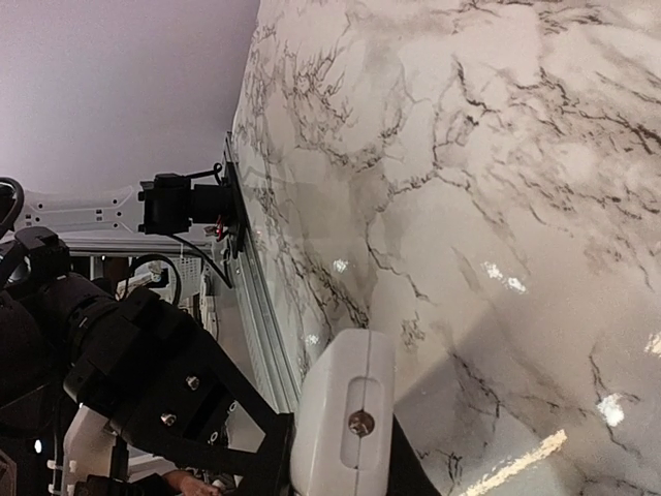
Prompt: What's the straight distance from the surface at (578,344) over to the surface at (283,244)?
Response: The real-world distance between the surface at (578,344) and the surface at (283,244) is approximately 260 millimetres.

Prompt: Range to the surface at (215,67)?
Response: Measured from the camera, the surface at (215,67) is 584 millimetres away.

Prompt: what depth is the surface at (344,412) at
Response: The range from the camera to the surface at (344,412) is 65 millimetres.

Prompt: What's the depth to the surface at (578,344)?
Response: Along the camera's viewing axis, the surface at (578,344) is 77 millimetres out.

